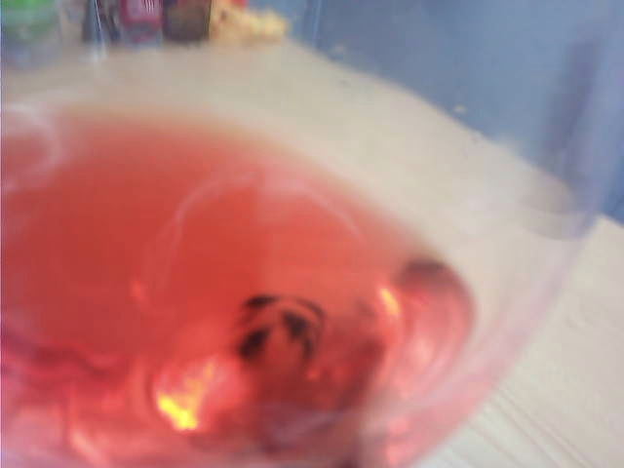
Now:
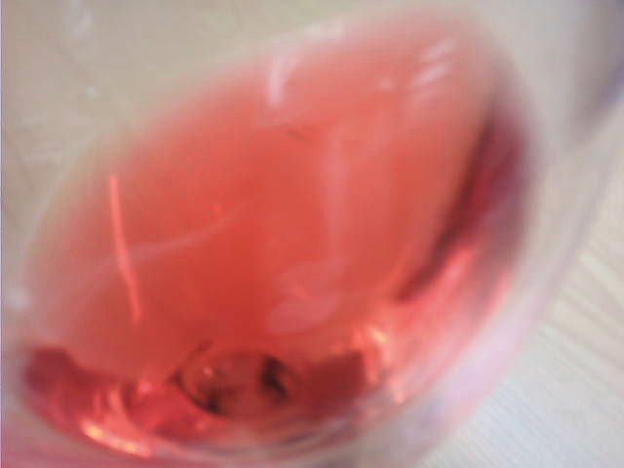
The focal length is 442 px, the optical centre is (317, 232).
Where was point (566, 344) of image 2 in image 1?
out of view
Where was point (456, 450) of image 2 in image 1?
out of view
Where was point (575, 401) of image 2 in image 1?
out of view
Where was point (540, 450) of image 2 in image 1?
out of view
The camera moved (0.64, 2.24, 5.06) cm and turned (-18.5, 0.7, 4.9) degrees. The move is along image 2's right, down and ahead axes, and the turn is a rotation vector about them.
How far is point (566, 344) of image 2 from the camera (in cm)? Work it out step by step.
In image 1: out of view, so can't triangulate
Depth: about 20.9 cm
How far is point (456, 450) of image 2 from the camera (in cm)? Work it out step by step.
In image 1: out of view, so can't triangulate
Depth: about 17.6 cm
